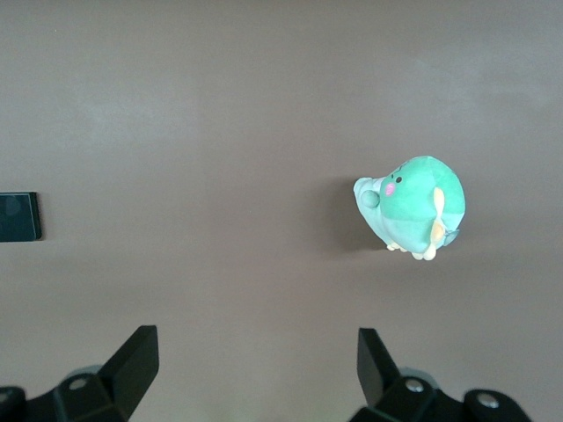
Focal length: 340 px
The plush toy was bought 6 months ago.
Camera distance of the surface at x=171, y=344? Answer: 62.8 cm
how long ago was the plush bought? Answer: The plush was bought 6 months ago.
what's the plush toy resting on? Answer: a plain grey-brown surface
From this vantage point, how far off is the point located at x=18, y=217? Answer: 56.6 cm
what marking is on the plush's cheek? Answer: a pink round spot
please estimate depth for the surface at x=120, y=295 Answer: 61.0 cm
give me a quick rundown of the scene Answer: A green plush toy with cream-colored details sits on a plain grey-brown surface, right of center. A dark rectangular object is partly cut off at the left edge. Two black gripper fingers reach in from the bottom corners.
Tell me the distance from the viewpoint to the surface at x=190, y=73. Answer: 54.7 cm
